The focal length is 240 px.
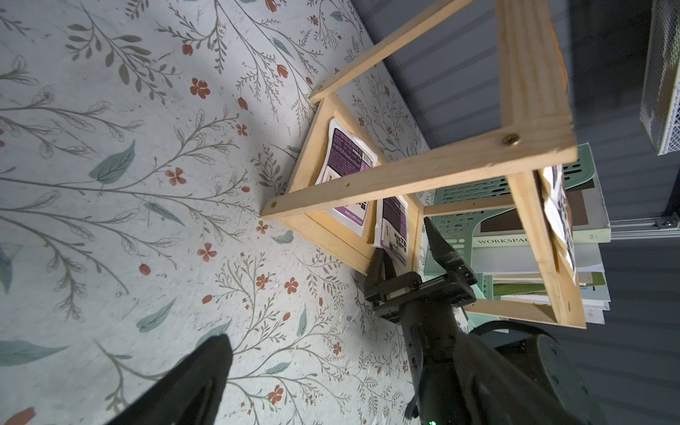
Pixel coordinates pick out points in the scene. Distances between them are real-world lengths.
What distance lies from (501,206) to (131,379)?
47.5 cm

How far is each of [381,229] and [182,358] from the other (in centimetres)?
25.3

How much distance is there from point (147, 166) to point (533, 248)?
27.2 cm

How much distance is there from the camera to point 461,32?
0.432 m

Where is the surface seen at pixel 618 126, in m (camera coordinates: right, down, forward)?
(0.553, -0.159, 0.472)

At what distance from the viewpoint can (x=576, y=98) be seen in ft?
1.495

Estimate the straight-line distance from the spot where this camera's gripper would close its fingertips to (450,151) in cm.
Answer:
10.0

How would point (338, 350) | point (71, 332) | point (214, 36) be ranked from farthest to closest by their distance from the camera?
point (338, 350) → point (214, 36) → point (71, 332)

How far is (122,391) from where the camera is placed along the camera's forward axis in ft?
0.502

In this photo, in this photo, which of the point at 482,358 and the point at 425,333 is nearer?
the point at 482,358

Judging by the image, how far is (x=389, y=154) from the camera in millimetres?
447

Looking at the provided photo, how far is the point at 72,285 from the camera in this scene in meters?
0.144

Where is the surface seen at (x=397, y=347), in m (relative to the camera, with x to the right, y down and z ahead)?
(0.095, 0.208, 0.391)

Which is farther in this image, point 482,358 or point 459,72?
point 459,72

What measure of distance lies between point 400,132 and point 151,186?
0.433 m

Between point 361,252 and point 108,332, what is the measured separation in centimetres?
24.2

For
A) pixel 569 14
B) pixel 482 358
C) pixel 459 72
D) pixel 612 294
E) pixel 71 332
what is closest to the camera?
pixel 482 358

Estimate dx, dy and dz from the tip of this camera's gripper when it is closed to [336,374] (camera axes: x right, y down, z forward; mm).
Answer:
(-4, 133, 194)

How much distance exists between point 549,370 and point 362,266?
0.621 feet

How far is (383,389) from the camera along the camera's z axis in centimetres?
35.1

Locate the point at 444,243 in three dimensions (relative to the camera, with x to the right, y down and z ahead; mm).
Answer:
(125, 35, 285)

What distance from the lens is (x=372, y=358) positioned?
1.123 ft

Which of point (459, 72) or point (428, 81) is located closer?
point (459, 72)

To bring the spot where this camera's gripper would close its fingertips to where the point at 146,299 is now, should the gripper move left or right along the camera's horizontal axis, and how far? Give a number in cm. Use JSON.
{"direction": "left", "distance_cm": 13.6}

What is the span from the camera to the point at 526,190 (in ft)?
0.367

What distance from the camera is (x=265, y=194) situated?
24.6 cm

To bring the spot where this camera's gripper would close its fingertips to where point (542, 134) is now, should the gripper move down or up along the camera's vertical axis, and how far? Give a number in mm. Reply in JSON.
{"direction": "up", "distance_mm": 80}
